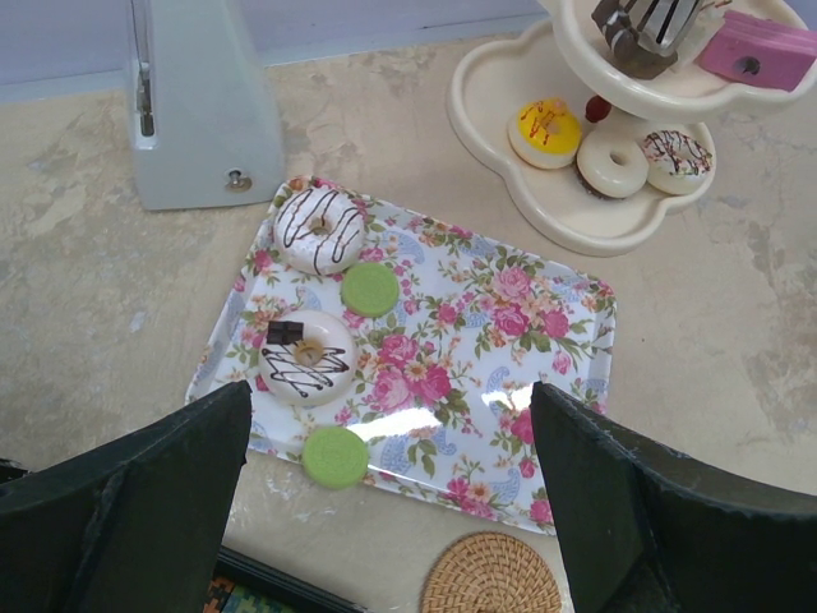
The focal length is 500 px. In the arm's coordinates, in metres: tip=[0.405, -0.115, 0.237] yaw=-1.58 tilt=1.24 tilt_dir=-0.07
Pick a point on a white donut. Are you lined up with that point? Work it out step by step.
White donut: pixel (319, 230)
Going straight down, the gripper lands at: (345, 459)
Error right in the image ≈ -0.029 m
Error up in the image ≈ 0.162 m
Image right, in the arm's axes = (cos(yaw), sin(yaw)) = (cos(-1.58), sin(-1.58)) = (-0.009, -1.000)
Image up, in the arm's axes = (-sin(yaw), cos(yaw)) = (1.000, -0.009)
Move = error right * image right + error up * image up = -0.029 * (-0.009, -1.000) + 0.162 * (1.000, -0.009) = (0.162, 0.028) m
New position = tip + move = (0.405, -0.115) + (0.162, 0.028) = (0.567, -0.087) m
Length of the move = sqrt(0.162^2 + 0.028^2) = 0.164 m
Lined up (within 0.02 m)? 0.164 >= 0.02, so no
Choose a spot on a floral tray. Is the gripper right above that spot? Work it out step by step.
Floral tray: pixel (489, 319)
Going straight down, the gripper lands at: (345, 459)
Error right in the image ≈ 0.111 m
Error up in the image ≈ 0.114 m
Image right, in the arm's axes = (cos(yaw), sin(yaw)) = (cos(-1.58), sin(-1.58)) = (-0.009, -1.000)
Image up, in the arm's axes = (-sin(yaw), cos(yaw)) = (1.000, -0.009)
Move = error right * image right + error up * image up = 0.111 * (-0.009, -1.000) + 0.114 * (1.000, -0.009) = (0.113, -0.112) m
New position = tip + move = (0.405, -0.115) + (0.113, -0.112) = (0.518, -0.227) m
Length of the move = sqrt(0.113^2 + (-0.112)^2) = 0.159 m
Lined up (within 0.02 m)? 0.159 >= 0.02, so no
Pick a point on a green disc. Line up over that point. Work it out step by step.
Green disc: pixel (336, 454)
Going straight down, the gripper lands at: (345, 459)
Error right in the image ≈ -0.006 m
Error up in the image ≈ 0.004 m
Image right, in the arm's axes = (cos(yaw), sin(yaw)) = (cos(-1.58), sin(-1.58)) = (-0.009, -1.000)
Image up, in the arm's axes = (-sin(yaw), cos(yaw)) = (1.000, -0.009)
Move = error right * image right + error up * image up = -0.006 * (-0.009, -1.000) + 0.004 * (1.000, -0.009) = (0.004, 0.006) m
New position = tip + move = (0.405, -0.115) + (0.004, 0.006) = (0.409, -0.109) m
Length of the move = sqrt(0.004^2 + 0.006^2) = 0.007 m
Lined up to begin with (within 0.02 m)? 0.007 < 0.02, so yes
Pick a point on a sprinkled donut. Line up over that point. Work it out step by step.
Sprinkled donut: pixel (679, 160)
Going straight down, the gripper lands at: (345, 459)
Error right in the image ≈ 0.296 m
Error up in the image ≈ 0.276 m
Image right, in the arm's axes = (cos(yaw), sin(yaw)) = (cos(-1.58), sin(-1.58)) = (-0.009, -1.000)
Image up, in the arm's axes = (-sin(yaw), cos(yaw)) = (1.000, -0.009)
Move = error right * image right + error up * image up = 0.296 * (-0.009, -1.000) + 0.276 * (1.000, -0.009) = (0.273, -0.298) m
New position = tip + move = (0.405, -0.115) + (0.273, -0.298) = (0.678, -0.413) m
Length of the move = sqrt(0.273^2 + (-0.298)^2) = 0.404 m
Lined up to begin with (within 0.02 m)? 0.404 >= 0.02, so no
